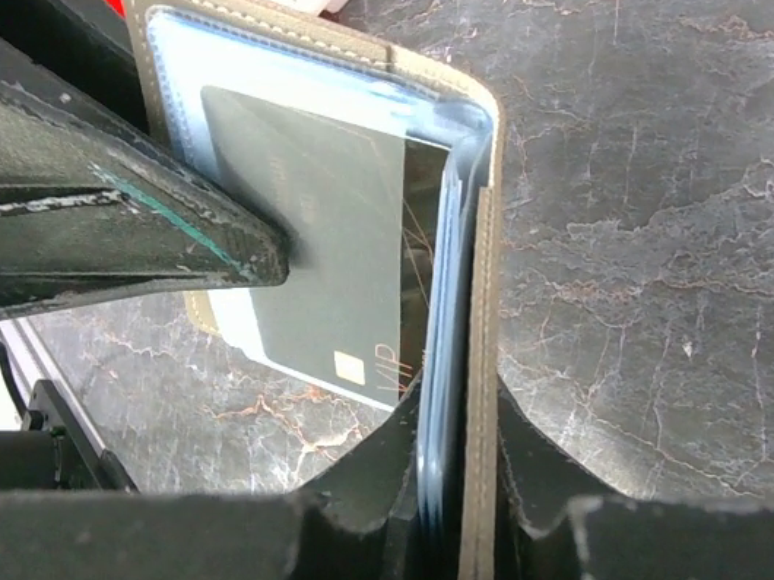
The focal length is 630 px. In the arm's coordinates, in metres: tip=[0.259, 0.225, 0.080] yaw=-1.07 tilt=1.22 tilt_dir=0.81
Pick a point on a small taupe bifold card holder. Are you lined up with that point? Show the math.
Small taupe bifold card holder: at (338, 129)
Going straight down, the gripper lands at: (603, 399)
Error right in the picture ≈ 0.011 m (measured parallel to the ground, though from here the point appears left of the landing spot)
Error up in the picture ≈ 0.041 m
Picture right, in the arm's axes = (cos(yaw), sin(yaw)) = (cos(-1.07), sin(-1.07)) = (0.480, -0.877)
Picture up, in the arm's axes = (-sin(yaw), cos(yaw)) = (0.877, 0.480)
Move = error right × picture right + error up × picture up = 0.011 × (0.480, -0.877) + 0.041 × (0.877, 0.480) = (0.041, 0.010) m
Target = tip + move = (0.259, 0.225) + (0.041, 0.010) = (0.300, 0.235) m
Length of the move = √(0.041² + 0.010²) = 0.042 m
Lined up (within 0.02 m)? 0.042 ≥ 0.02, so no
